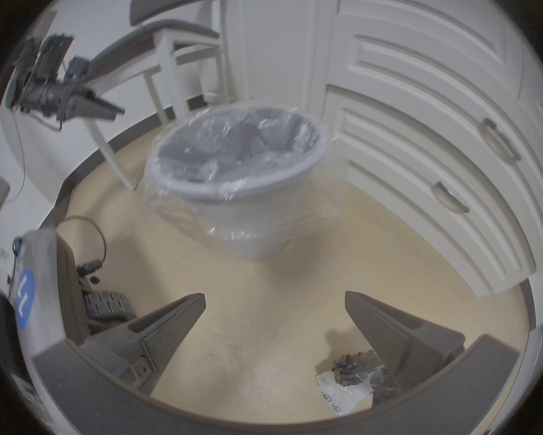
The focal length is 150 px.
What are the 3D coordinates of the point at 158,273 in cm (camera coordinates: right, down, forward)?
(-26.6, 13.0, 29.6)

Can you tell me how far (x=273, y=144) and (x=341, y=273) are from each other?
29.7 centimetres

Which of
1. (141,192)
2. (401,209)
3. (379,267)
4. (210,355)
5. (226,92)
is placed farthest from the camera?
(226,92)

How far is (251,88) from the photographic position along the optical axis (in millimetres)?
479

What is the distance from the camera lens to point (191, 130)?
8.02 inches

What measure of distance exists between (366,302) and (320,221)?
325 millimetres

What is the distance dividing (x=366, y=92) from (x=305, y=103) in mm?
190

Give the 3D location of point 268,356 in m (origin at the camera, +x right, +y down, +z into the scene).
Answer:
(-0.006, 0.253, 0.217)

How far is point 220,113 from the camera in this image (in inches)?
8.66

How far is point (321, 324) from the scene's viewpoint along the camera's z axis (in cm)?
25.0

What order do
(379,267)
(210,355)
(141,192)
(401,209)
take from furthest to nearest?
(141,192) → (401,209) → (379,267) → (210,355)

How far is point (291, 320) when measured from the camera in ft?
0.842

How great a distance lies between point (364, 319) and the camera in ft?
0.221

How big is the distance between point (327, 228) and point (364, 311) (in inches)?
12.52

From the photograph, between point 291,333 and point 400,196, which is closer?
point 291,333

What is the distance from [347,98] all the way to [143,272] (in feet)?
2.156

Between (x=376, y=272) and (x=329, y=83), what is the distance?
0.473 meters

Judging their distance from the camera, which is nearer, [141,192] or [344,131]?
[344,131]

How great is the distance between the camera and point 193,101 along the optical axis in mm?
860

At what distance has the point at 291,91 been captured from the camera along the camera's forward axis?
0.385 m

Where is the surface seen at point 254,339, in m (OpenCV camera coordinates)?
(-0.032, 0.226, 0.235)

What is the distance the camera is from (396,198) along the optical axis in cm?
35.2

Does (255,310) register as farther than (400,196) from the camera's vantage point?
No
